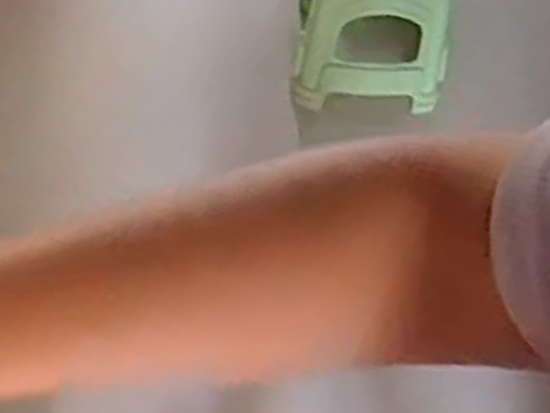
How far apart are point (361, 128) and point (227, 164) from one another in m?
0.603

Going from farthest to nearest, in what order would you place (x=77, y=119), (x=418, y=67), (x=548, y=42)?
(x=77, y=119)
(x=548, y=42)
(x=418, y=67)

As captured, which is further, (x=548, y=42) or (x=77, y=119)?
(x=77, y=119)

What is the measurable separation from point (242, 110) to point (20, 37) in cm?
59.8

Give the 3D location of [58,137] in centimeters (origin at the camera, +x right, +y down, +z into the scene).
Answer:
(-51.3, -16.2, 222.3)

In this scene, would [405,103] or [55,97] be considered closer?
[405,103]

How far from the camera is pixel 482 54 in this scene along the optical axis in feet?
6.585

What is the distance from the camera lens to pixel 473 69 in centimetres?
202.7

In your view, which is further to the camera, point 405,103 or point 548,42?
point 548,42

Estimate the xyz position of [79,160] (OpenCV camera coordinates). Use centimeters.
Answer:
(-46.9, -11.1, 225.6)

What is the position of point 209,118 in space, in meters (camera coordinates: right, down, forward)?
(-0.162, -0.219, 2.348)

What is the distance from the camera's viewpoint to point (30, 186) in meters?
2.220

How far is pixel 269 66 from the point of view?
2.407 meters

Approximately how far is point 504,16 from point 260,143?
0.727 meters

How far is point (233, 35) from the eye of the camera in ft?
7.728

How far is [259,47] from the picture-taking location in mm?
2390

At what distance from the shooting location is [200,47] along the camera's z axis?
7.607ft

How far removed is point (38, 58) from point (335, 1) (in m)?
0.787

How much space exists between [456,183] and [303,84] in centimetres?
144.1

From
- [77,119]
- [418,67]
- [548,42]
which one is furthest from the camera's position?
[77,119]

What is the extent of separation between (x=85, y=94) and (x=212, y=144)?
1.124 ft

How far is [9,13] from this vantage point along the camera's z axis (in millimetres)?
2063

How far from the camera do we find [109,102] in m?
2.243
